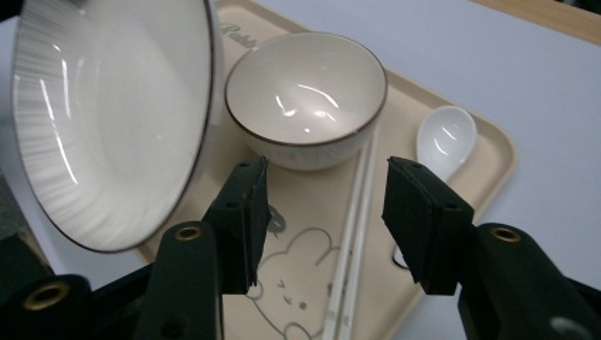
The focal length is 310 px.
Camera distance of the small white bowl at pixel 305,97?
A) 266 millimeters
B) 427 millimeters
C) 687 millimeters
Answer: A
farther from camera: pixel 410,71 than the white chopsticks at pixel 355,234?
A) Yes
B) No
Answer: A
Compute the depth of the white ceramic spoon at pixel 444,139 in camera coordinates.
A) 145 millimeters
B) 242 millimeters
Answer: B
